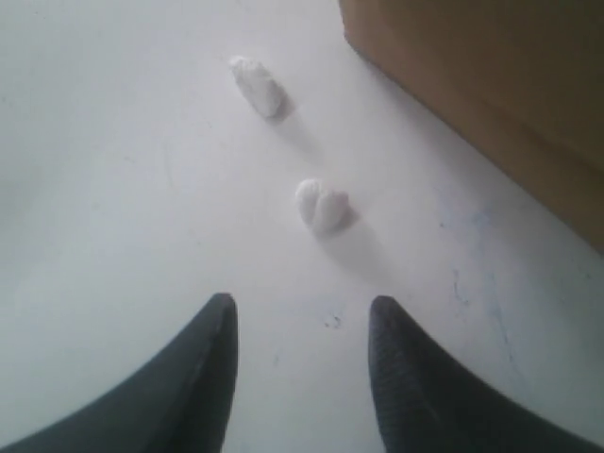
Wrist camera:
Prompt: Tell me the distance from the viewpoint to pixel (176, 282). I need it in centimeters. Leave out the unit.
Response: 18.6

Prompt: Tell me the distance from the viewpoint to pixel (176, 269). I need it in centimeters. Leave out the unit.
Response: 18.7

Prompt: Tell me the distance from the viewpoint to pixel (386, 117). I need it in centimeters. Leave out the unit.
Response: 19.6

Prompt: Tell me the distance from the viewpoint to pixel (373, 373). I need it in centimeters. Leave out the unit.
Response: 11.1

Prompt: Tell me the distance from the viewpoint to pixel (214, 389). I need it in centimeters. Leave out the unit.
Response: 9.5

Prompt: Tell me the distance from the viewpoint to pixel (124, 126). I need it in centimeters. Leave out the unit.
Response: 20.1

